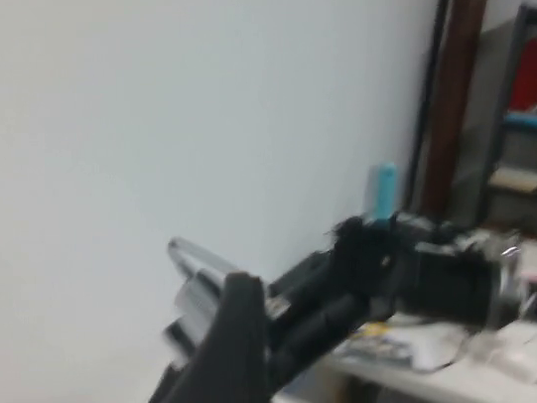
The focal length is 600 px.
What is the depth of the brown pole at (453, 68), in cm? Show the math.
True size ≈ 14.0 cm
Edges: (439, 66), (471, 72)
Size in the image = √((471 - 439)² + (72 - 66)²) = 33 px
Depth = focal length × true size / size in the image = 600 × 14.0 / 33 = 254.5 cm
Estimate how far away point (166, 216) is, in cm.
94.7
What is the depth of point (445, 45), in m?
2.719
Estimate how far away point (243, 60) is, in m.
1.084
